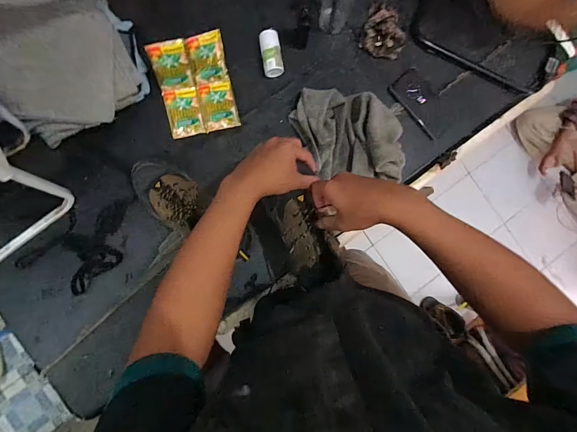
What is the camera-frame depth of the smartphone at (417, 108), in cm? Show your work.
Edges: (393, 81), (439, 132)
Physical size across the line of sight ≈ 15.8 cm
Size in the image = √((439 − 393)² + (132 − 81)²) = 69 px
Focal length ≈ 320 px
Distance from the camera = focal length × physical size ÷ size in the image = 320 × 15.8 ÷ 69 = 73.3 cm
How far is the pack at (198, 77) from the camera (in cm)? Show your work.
Edges: (182, 38), (203, 133)
Physical size across the line of sight ≈ 20.1 cm
Size in the image = √((203 − 182)² + (133 − 38)²) = 97 px
Distance from the camera = focal length × physical size ÷ size in the image = 320 × 20.1 ÷ 97 = 66.3 cm
